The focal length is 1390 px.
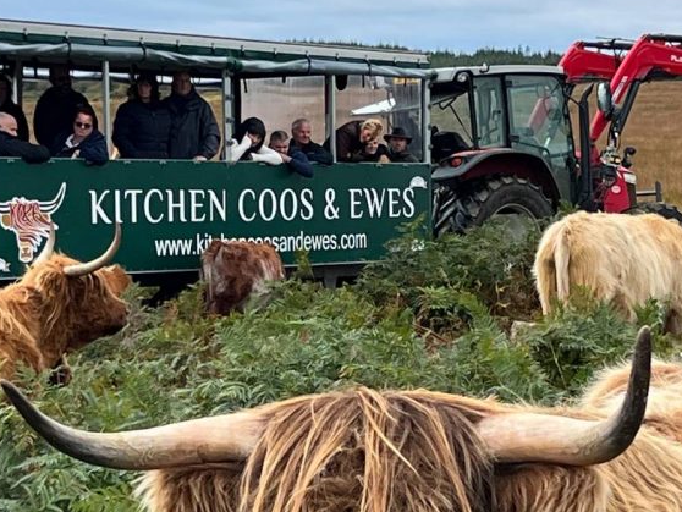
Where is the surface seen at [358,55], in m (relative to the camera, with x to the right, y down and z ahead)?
(0.19, -2.12, 14.88)

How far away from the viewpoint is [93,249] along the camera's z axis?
39.4 feet

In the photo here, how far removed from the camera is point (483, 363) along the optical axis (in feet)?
19.6

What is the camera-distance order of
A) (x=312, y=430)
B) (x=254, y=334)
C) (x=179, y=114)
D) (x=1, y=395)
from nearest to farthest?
(x=312, y=430) → (x=1, y=395) → (x=254, y=334) → (x=179, y=114)

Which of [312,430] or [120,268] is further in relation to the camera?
[120,268]

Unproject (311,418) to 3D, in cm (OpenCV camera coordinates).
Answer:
(-6, 34, 287)

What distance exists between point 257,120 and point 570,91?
581 centimetres

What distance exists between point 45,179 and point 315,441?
9.29 meters

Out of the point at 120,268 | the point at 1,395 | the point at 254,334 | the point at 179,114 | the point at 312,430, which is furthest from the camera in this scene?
the point at 179,114

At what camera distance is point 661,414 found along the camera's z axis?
4.00 metres

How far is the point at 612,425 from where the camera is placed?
8.53ft

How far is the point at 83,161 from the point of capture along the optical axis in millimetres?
11946

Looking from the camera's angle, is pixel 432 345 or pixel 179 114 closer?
pixel 432 345

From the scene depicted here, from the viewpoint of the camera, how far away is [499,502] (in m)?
2.81

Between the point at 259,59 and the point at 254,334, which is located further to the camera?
the point at 259,59

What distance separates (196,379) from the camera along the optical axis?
6.47 m

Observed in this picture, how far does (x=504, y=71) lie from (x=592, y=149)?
1966 millimetres

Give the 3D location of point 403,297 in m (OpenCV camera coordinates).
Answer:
(0.60, 0.39, 13.20)

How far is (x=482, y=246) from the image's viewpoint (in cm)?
1386

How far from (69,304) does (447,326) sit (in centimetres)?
344

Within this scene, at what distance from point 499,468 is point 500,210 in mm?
13867

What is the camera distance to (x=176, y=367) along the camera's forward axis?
8173 mm

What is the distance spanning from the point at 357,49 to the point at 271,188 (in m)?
2.24
